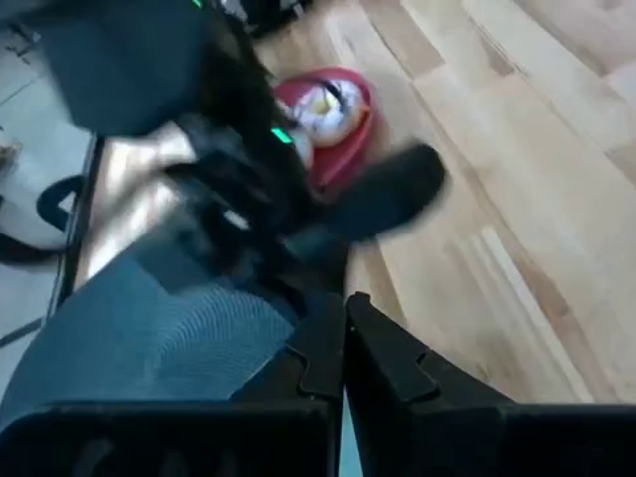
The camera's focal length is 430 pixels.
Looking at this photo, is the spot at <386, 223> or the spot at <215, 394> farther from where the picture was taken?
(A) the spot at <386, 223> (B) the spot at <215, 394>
B
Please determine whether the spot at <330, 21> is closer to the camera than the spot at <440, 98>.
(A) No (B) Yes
A
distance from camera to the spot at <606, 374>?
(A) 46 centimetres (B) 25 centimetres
B
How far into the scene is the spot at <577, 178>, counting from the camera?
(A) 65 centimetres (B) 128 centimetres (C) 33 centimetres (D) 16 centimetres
C
